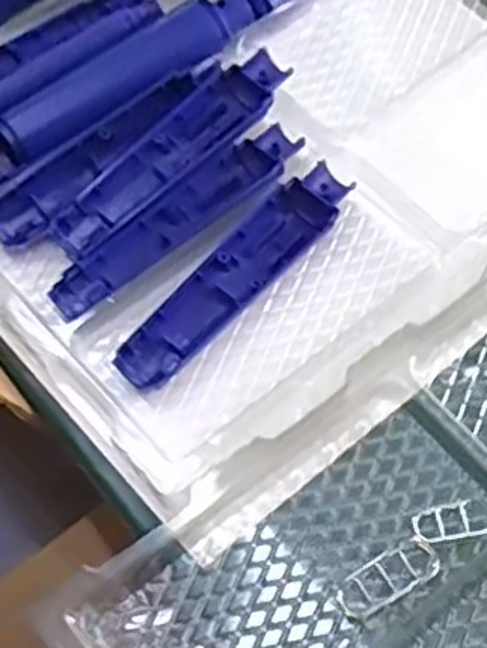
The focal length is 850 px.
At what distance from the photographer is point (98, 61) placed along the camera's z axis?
1.839 ft

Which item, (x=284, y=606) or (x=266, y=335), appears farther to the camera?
(x=266, y=335)

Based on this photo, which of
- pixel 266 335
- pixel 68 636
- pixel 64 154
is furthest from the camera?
pixel 64 154

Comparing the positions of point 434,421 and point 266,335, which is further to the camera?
point 266,335

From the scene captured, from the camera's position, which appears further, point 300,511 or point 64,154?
point 64,154

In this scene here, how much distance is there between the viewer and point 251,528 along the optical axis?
41.8cm

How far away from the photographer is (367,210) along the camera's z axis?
1.700 feet

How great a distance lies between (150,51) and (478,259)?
239mm

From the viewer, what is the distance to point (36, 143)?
53.9 cm

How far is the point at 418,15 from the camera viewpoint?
1.952 ft

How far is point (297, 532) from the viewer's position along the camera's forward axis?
0.415 m

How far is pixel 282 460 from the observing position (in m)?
0.428

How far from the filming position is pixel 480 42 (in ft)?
1.897

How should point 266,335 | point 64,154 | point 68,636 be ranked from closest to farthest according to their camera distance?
point 68,636 < point 266,335 < point 64,154

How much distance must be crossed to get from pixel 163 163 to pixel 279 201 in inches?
2.99

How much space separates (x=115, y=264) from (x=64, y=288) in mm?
33

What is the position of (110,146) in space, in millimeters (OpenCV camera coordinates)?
(-75, -101, 537)

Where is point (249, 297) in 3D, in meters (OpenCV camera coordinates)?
(0.004, -0.013, 0.484)

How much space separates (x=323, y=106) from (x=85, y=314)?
0.201 metres

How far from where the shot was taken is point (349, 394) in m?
0.437

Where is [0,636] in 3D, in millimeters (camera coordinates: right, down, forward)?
(-159, 205, 559)

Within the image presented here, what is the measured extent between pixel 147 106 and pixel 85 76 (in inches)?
1.72

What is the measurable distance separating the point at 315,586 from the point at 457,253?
198mm
